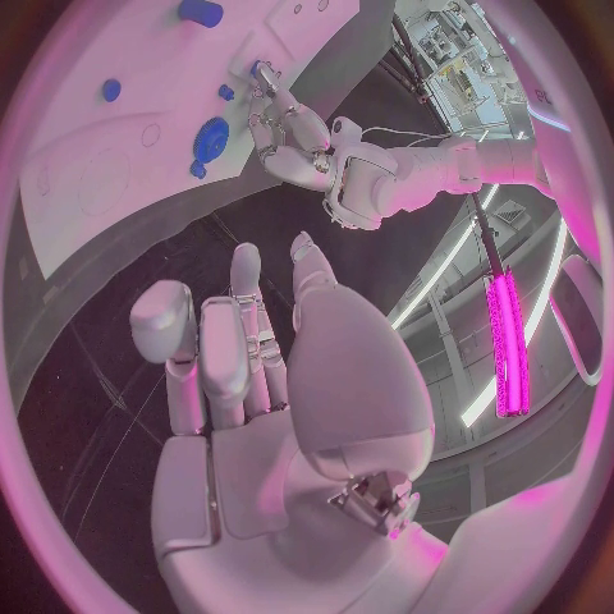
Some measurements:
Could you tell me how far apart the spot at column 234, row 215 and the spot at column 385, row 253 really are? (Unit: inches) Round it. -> 39 inches
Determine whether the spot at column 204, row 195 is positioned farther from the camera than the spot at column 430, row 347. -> No
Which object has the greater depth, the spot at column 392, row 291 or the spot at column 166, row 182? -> The spot at column 392, row 291
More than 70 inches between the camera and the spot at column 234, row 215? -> No
